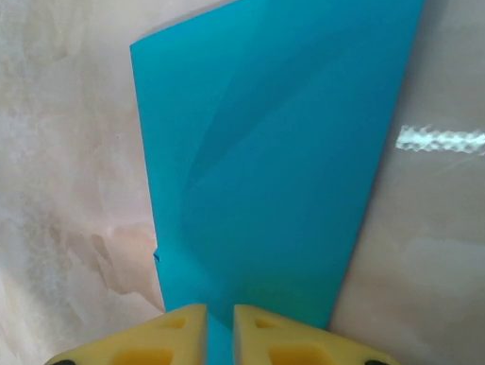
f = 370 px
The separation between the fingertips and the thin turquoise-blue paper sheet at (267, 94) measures 56 mm.
